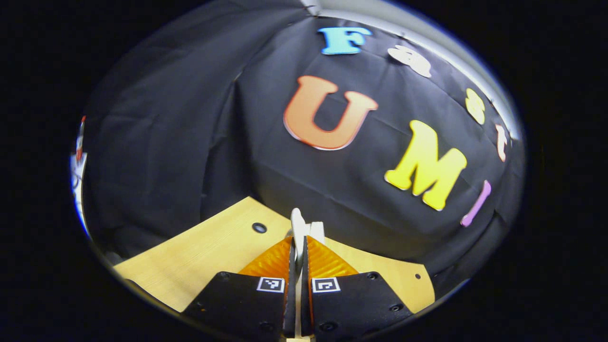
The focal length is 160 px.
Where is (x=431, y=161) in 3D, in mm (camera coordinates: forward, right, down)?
(405, 474, -47)

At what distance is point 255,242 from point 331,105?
0.56 m

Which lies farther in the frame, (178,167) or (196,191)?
(196,191)

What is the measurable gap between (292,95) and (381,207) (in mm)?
574

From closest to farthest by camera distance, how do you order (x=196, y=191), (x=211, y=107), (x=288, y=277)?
(x=288, y=277) < (x=211, y=107) < (x=196, y=191)

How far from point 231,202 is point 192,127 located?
1.367 ft

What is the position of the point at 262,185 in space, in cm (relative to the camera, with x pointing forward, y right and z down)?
(58.6, -16.3, 5.8)

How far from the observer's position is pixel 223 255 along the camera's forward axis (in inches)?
10.78

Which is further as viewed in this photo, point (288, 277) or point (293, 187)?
point (293, 187)

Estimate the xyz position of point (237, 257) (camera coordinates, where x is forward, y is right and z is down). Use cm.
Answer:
(29.4, -16.2, 23.8)

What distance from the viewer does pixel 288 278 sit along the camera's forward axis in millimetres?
61

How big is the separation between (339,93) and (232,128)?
0.45m

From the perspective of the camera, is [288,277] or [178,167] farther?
[178,167]

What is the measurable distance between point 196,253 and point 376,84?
2.641ft

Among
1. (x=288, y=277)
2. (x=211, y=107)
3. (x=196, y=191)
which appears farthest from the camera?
(x=196, y=191)

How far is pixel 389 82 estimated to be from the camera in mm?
407

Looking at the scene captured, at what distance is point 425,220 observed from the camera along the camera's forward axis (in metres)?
0.44

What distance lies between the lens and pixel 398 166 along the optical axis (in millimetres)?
449

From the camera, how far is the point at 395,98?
0.41 m

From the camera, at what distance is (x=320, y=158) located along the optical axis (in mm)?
513

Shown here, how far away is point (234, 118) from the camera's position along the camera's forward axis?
0.53 meters

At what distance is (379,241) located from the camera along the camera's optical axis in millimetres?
515

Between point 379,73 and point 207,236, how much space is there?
842 millimetres
